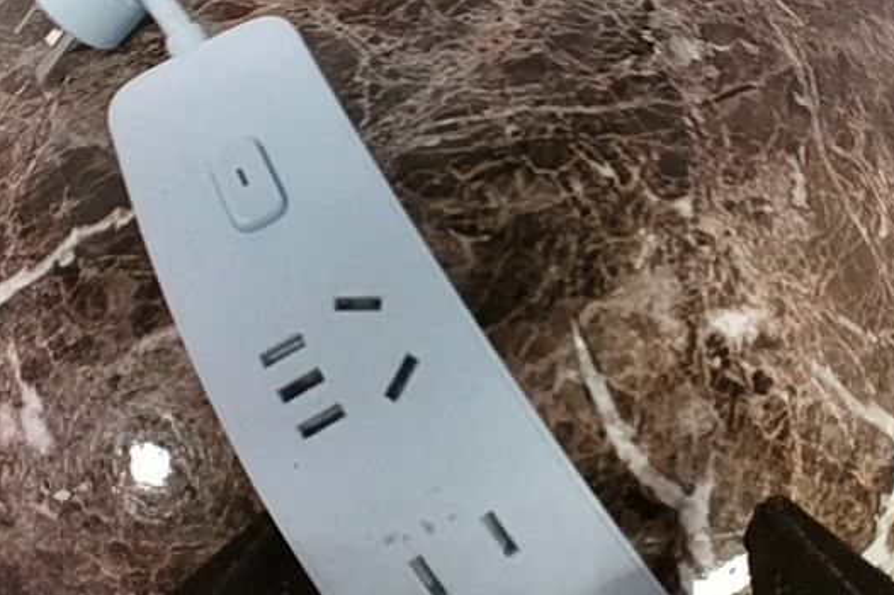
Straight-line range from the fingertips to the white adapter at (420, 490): 3 centimeters.
